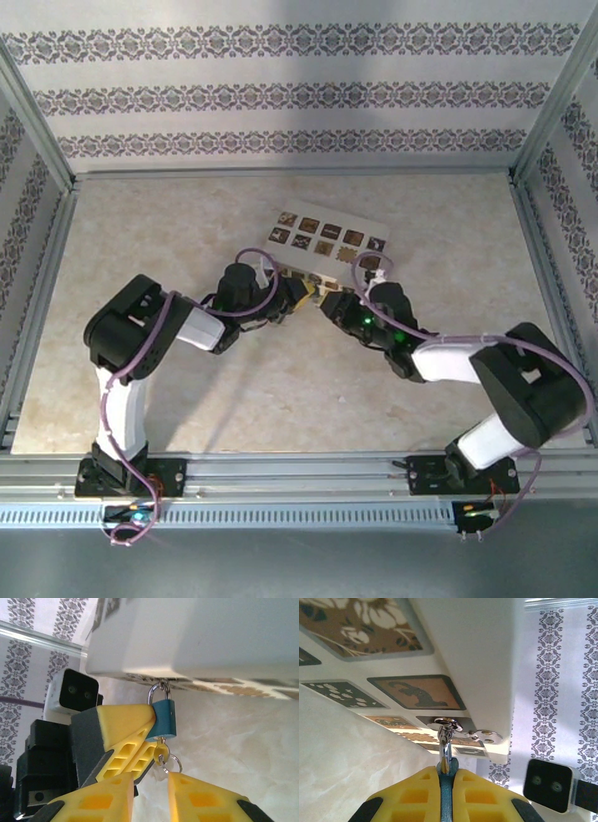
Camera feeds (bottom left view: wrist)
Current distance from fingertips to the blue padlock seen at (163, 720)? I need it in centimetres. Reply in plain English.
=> Roughly 3.9 centimeters.
